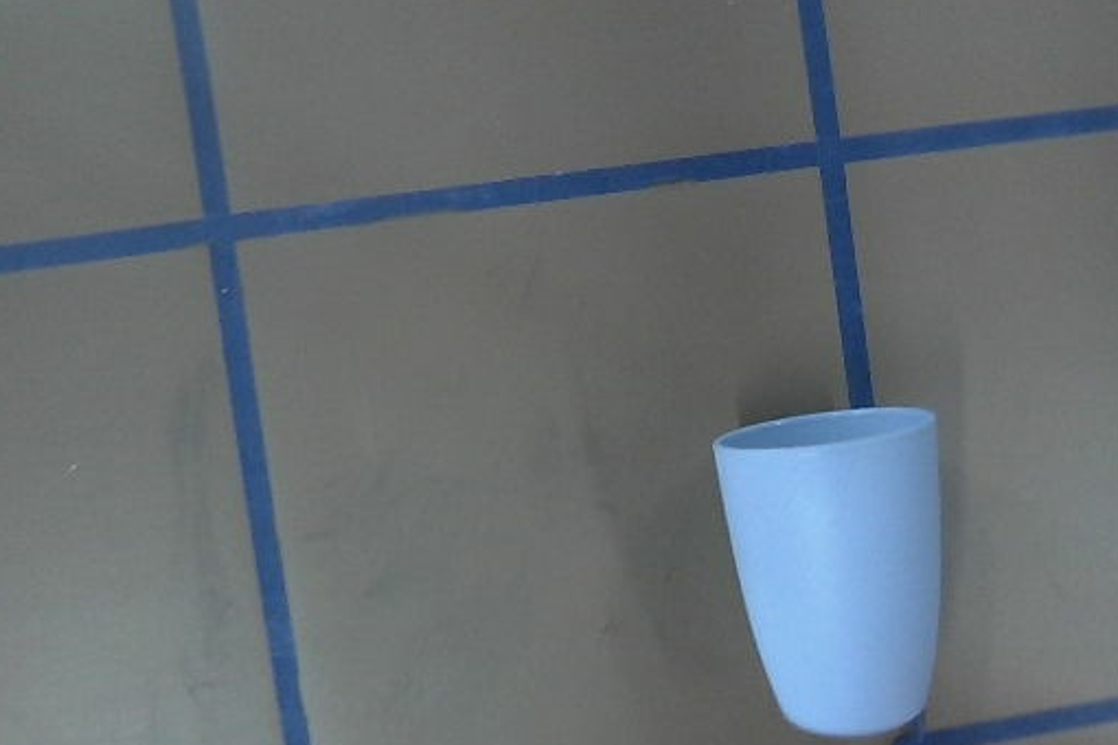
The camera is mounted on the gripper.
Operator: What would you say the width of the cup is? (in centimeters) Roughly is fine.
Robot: 7 cm
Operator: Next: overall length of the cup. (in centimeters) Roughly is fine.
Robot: 12 cm
